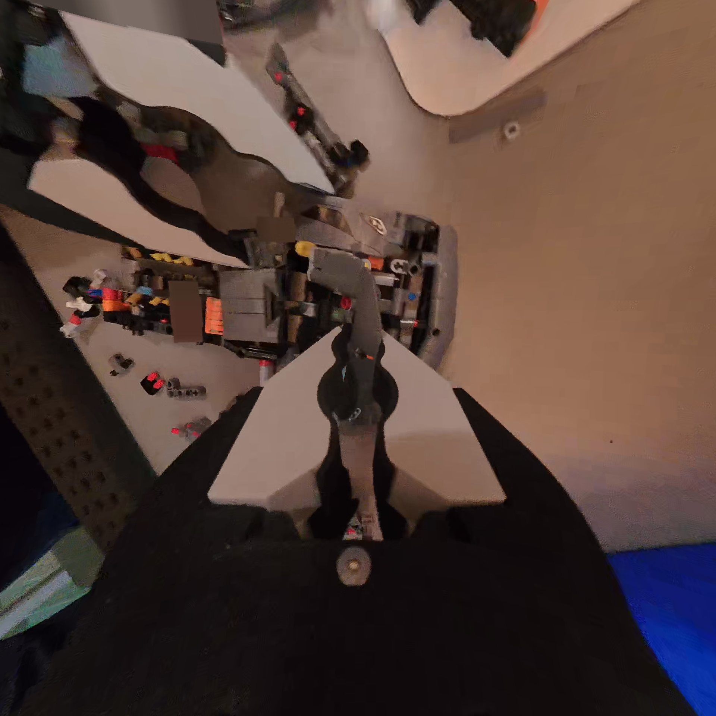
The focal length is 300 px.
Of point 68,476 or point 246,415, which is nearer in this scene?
point 246,415

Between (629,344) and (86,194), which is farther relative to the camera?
(629,344)

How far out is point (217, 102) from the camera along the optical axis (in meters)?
0.108

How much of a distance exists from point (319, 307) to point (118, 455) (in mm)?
240

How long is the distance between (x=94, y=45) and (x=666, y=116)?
242 millimetres

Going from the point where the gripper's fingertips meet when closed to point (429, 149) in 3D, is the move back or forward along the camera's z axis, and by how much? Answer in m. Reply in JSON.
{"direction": "forward", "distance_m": 0.023}

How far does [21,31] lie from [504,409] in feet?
0.846

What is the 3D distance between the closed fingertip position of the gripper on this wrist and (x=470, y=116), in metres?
0.136

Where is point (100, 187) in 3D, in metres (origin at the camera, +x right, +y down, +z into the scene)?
(-0.103, -0.068, 0.120)

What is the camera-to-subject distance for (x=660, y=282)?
6.50 inches

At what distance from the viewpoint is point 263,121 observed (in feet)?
0.386

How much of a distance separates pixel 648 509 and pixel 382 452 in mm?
227

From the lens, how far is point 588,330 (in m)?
0.178

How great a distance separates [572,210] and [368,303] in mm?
142

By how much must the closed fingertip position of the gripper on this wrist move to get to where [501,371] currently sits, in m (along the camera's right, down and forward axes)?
(0.092, 0.024, 0.041)

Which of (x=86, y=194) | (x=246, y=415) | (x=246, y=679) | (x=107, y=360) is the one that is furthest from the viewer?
(x=107, y=360)

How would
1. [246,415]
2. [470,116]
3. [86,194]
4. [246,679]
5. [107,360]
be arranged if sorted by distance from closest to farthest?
[246,679]
[246,415]
[86,194]
[470,116]
[107,360]

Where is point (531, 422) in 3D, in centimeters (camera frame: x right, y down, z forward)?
(11.3, 4.2, 19.6)

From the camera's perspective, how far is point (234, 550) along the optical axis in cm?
5.1

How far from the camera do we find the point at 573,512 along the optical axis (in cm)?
6.1

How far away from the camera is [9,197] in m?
0.116

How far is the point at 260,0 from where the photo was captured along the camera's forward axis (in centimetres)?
16.5

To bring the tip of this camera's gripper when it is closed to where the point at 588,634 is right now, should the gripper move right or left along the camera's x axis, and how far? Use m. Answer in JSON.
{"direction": "right", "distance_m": 0.032}

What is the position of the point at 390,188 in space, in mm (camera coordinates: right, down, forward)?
(20, -104, 185)

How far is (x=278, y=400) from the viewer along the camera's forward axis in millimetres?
89

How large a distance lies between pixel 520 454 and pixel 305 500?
0.053 m

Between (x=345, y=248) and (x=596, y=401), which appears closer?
(x=345, y=248)
